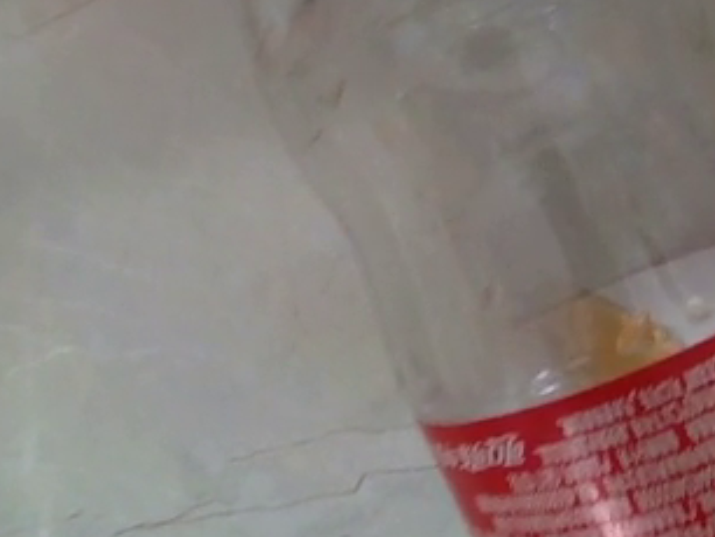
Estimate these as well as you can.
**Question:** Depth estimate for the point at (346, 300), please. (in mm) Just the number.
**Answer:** 166

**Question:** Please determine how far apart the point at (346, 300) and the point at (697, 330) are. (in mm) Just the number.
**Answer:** 79

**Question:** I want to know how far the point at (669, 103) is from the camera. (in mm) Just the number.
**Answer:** 106

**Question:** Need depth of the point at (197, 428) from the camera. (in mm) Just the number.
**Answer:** 175

